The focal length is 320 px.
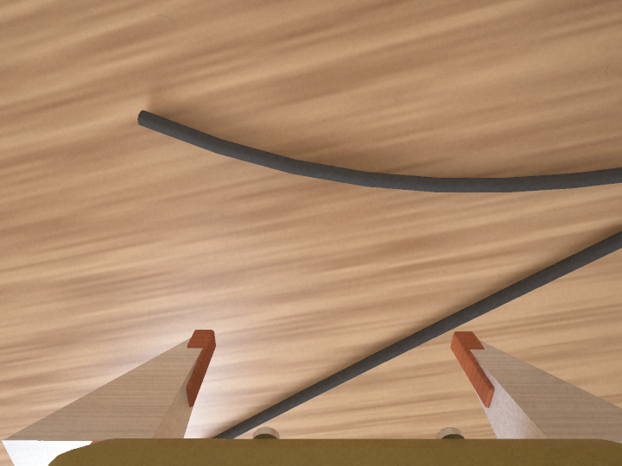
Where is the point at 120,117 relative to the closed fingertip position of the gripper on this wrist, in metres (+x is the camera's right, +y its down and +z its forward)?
(-0.082, -0.081, 0.013)

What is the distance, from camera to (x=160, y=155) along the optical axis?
0.127 metres

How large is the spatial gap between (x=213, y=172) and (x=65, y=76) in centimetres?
6.2

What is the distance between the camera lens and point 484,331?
15.5 centimetres

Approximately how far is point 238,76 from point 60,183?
89 mm

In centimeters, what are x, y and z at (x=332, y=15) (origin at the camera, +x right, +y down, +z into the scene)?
(0.7, -7.3, 10.7)

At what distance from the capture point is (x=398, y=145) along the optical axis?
0.401ft

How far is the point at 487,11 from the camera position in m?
0.105

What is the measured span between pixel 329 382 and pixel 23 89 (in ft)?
0.600

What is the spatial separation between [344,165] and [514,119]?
6.4 centimetres

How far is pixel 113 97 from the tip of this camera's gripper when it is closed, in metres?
0.121

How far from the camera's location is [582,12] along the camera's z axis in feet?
0.341

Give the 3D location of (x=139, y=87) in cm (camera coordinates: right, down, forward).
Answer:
(-6.4, -5.4, 11.8)

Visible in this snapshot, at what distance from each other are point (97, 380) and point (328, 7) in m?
0.214

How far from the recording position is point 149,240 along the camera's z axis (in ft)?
0.467

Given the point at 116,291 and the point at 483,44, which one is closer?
the point at 483,44

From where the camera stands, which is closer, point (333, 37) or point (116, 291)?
point (333, 37)

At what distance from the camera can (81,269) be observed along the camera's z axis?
5.89 inches

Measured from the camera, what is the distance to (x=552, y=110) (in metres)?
0.116

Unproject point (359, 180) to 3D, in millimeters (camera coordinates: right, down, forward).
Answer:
(19, -20, 122)

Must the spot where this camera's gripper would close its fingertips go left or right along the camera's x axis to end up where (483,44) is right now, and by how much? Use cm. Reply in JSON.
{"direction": "right", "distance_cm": 5.1}

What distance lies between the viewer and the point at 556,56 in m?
0.109

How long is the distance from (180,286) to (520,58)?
0.165m

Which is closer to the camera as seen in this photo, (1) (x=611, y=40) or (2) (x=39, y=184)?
(1) (x=611, y=40)
